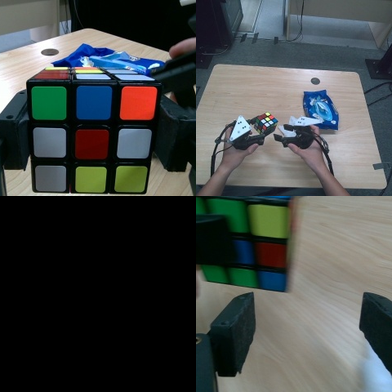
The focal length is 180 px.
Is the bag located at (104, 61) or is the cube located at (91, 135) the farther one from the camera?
the bag
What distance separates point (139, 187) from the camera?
3.6 inches
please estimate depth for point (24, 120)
2.9 inches
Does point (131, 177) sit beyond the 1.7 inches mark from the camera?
yes
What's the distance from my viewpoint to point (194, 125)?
2.9 inches
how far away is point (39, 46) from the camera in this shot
19.6 inches
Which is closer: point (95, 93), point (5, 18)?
point (95, 93)
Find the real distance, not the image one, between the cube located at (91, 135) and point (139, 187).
1.4 inches
